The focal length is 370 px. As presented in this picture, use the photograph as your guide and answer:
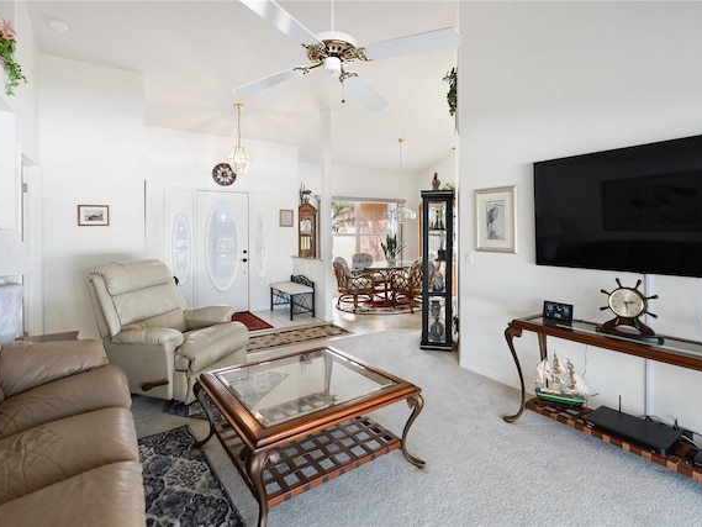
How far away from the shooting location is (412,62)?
4.07 meters

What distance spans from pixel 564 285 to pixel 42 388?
10.9 feet

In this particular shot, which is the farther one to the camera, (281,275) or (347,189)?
(347,189)

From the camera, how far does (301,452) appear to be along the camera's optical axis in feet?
6.48

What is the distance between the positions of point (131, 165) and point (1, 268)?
7.49 ft

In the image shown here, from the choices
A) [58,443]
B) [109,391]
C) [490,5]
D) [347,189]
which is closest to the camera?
[58,443]

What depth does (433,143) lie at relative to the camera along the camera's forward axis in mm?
7130

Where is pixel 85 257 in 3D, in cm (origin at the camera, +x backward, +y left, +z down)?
(-399, 280, -7)

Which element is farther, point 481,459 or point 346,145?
point 346,145

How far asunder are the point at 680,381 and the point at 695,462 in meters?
0.56

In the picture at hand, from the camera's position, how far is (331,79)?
14.3 ft

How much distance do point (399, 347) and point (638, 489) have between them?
2.60 metres

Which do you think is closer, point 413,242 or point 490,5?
point 490,5

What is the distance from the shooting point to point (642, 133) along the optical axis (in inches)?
89.3

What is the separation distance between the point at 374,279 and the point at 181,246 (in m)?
3.21

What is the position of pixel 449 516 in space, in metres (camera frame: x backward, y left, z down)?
(-1.71, -0.46, 1.17)

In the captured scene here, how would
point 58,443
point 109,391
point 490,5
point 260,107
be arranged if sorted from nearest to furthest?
point 58,443 < point 109,391 < point 490,5 < point 260,107

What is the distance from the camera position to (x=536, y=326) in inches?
95.0

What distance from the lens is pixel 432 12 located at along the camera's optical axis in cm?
327

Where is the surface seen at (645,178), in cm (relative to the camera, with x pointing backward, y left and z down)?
(-219, -177, -51)

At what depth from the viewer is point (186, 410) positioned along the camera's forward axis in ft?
9.14

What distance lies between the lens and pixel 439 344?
4194 millimetres

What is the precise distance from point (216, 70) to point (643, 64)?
3.87 metres
